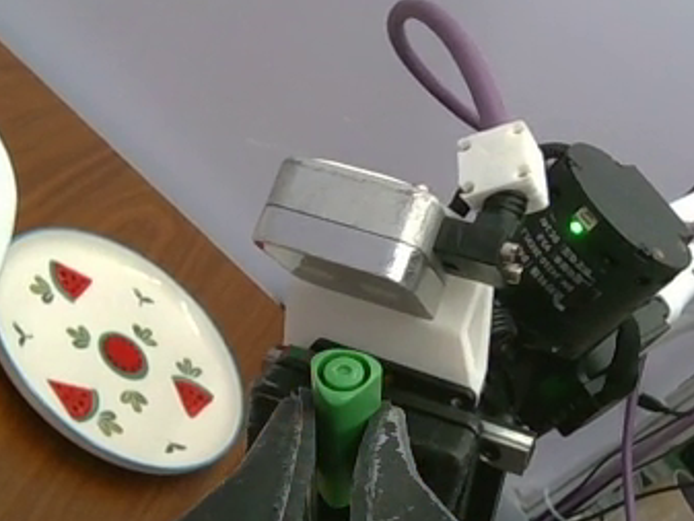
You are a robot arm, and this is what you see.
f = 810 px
Of pixel (674, 474) and pixel (600, 398), the more distant from the viewpoint is pixel (674, 474).
From the viewpoint of this photo, the green pen cap at pixel (342, 400) is 13 cm away.
The depth of the watermelon-patterned plate at pixel (44, 326) is 54 cm.
Along the camera's viewing axis, pixel (56, 54) is 83 cm out.
Pixel (202, 326) has a depth from the camera of 66 cm.
Comparing how far pixel (186, 141) and pixel (478, 229) are from the camera, the nearer is pixel (478, 229).
